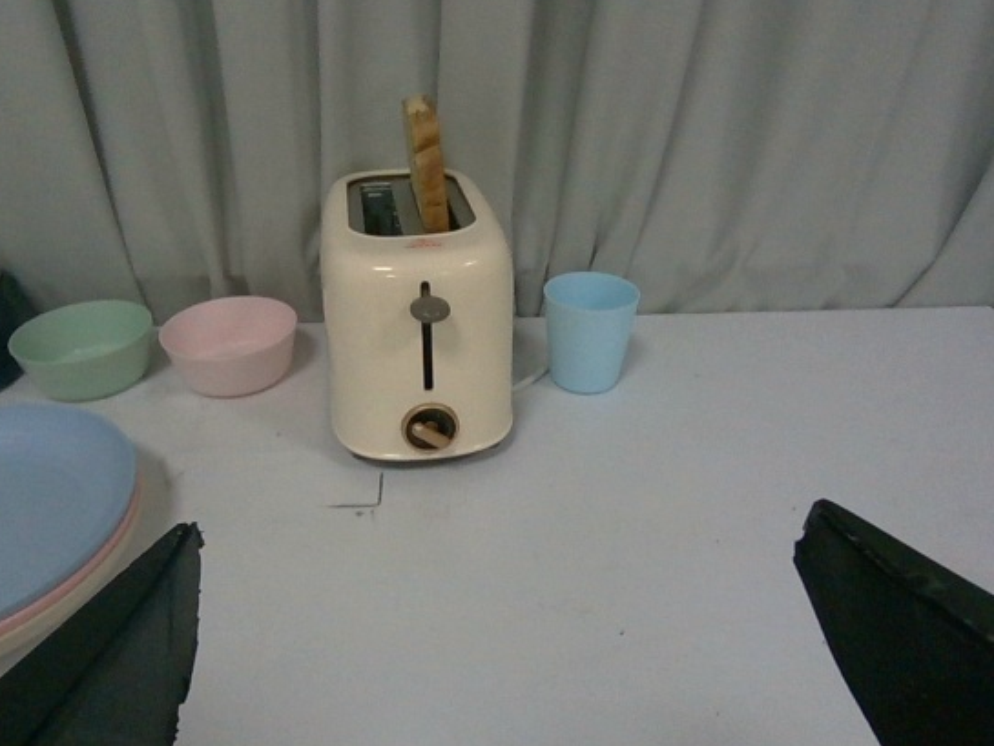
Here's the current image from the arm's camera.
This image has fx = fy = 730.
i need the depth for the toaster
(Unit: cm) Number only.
44.1
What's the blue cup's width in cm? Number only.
6.4
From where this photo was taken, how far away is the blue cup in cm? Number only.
57.6
